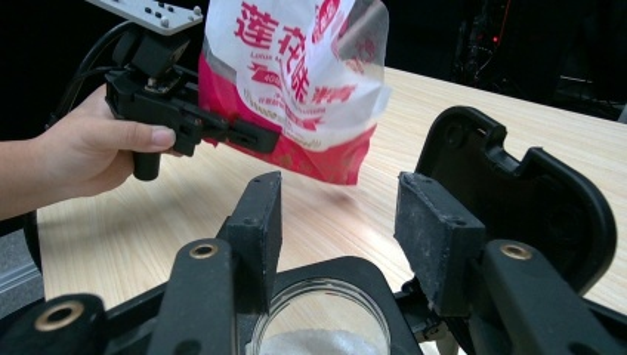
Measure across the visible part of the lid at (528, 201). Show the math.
Physical size ≈ 7.1 cm
Opposite edges: (426, 139), (614, 254)
Size in pixels = √((614 − 426)² + (254 − 139)²) = 220 px
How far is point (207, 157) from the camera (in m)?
0.418
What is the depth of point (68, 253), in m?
0.299
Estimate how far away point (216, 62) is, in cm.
22.9
